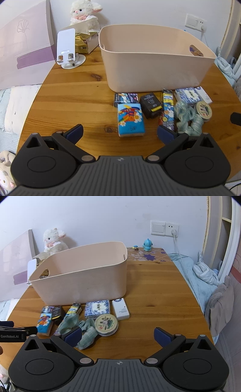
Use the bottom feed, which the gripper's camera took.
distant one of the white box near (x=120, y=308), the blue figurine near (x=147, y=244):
blue figurine
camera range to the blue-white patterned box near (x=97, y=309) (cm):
27.4
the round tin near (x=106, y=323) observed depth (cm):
24.7
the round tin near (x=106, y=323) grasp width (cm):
5.2
